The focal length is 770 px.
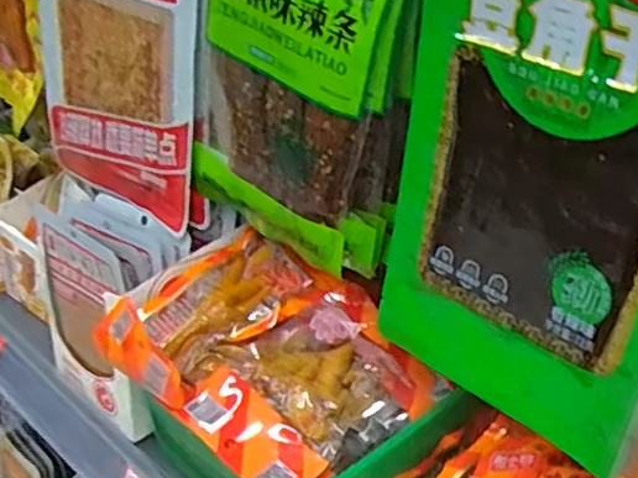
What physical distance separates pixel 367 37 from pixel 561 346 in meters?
0.192

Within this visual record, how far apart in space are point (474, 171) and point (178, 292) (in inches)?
10.06

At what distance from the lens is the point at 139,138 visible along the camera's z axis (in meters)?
0.571

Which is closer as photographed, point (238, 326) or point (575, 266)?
point (575, 266)

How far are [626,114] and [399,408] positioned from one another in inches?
10.35

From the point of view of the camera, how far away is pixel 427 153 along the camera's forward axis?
409 millimetres

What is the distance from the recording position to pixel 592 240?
1.141ft

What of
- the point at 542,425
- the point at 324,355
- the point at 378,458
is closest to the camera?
the point at 542,425

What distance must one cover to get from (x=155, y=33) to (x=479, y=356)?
0.998ft

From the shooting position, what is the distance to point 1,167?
0.749m

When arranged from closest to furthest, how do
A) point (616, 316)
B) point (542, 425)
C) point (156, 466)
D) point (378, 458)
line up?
point (616, 316), point (542, 425), point (378, 458), point (156, 466)

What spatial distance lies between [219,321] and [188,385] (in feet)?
0.160

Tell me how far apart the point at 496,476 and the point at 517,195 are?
19.5 centimetres

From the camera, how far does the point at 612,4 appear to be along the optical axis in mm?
311

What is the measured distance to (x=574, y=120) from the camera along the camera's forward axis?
337 millimetres

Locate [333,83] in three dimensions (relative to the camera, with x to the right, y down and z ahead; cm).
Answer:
(0.9, -8.6, 43.0)

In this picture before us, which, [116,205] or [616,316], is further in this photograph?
[116,205]

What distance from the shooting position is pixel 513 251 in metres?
0.385

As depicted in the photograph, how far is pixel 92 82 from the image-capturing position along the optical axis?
59.5 centimetres

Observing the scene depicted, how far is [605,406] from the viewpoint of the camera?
0.363m

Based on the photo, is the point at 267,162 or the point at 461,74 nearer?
the point at 461,74

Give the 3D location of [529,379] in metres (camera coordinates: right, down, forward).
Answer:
(0.113, 0.076, 0.398)

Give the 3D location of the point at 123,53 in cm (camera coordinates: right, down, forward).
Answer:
(-13.4, -12.8, 55.6)
